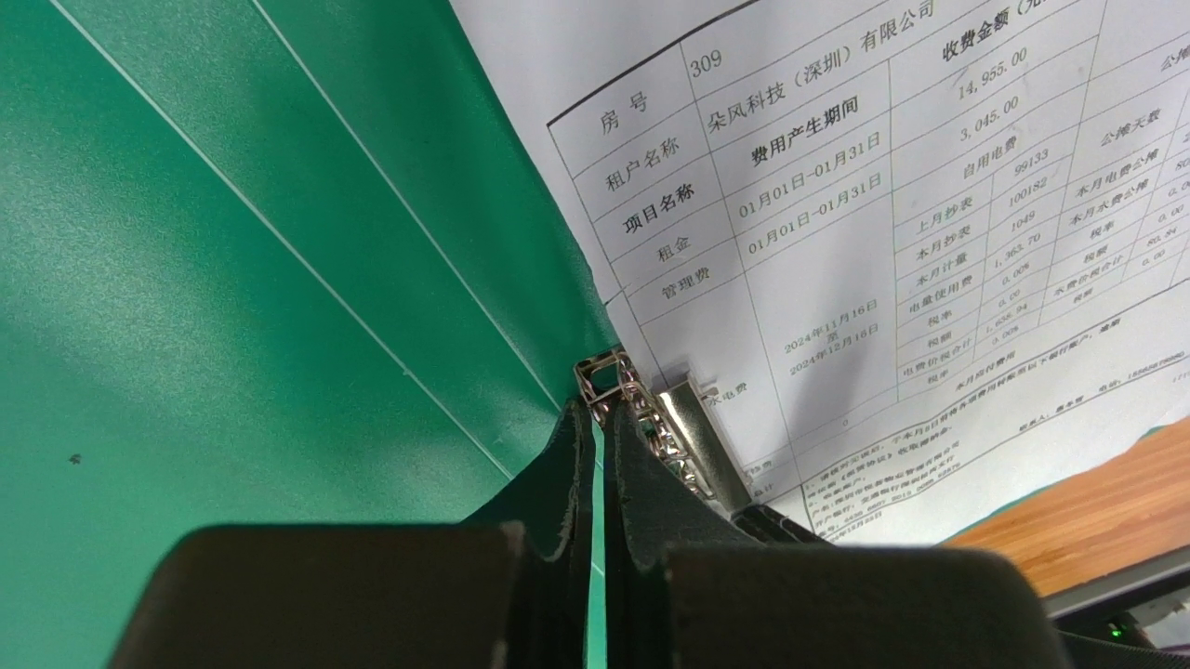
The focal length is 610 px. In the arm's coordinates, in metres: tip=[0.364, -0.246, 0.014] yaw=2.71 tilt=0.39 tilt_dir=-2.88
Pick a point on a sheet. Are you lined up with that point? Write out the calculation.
Sheet: pixel (869, 182)
Going straight down, the gripper lands at: (596, 409)
Offset right in the image ≈ 0.061 m
Offset up in the image ≈ 0.054 m
Image right, in the arm's axes = (cos(yaw), sin(yaw)) = (cos(2.71), sin(2.71)) = (-0.908, 0.418)
Image up, in the arm's axes = (-sin(yaw), cos(yaw)) = (-0.418, -0.908)
Move = offset right · image right + offset up · image up = 0.061 · (-0.908, 0.418) + 0.054 · (-0.418, -0.908) = (-0.078, -0.024) m
New position = tip + move = (0.364, -0.246) + (-0.078, -0.024) = (0.286, -0.270) m
Distance to move = √((-0.078)² + (-0.024)²) = 0.082 m
Lined up (within 0.02 m)? 0.082 ≥ 0.02, so no
